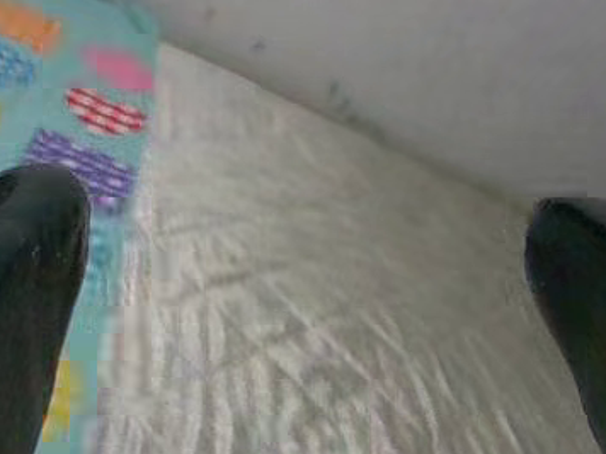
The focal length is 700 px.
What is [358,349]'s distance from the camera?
0.797 metres

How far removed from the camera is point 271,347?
71.7 centimetres

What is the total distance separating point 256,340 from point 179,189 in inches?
9.70

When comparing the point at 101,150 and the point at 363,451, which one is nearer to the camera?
the point at 363,451

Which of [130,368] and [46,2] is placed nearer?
[130,368]

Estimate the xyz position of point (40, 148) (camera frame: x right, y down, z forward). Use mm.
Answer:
(-299, -88, 765)

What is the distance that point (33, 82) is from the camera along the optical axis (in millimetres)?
863

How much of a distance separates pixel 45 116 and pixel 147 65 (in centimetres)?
30.6

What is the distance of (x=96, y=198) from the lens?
0.753m

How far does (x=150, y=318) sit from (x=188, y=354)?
49mm

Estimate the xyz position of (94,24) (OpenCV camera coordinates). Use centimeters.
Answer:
(-34.3, -33.2, 109.6)

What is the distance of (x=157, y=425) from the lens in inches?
21.96

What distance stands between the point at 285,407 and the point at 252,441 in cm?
6.3

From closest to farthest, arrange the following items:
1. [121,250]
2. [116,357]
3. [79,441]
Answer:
1. [79,441]
2. [116,357]
3. [121,250]

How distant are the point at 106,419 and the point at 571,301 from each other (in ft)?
1.639

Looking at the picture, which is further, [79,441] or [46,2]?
[46,2]

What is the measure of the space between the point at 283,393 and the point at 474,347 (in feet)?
1.199

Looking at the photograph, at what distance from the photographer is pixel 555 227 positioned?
0.097 metres

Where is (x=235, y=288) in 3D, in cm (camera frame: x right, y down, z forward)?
(-7.4, 6.7, 76.4)

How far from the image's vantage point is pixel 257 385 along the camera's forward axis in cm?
65.9

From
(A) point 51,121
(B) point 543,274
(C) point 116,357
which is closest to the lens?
(B) point 543,274

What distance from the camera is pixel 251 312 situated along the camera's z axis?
29.35 inches

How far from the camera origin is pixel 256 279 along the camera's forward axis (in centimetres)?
79.6
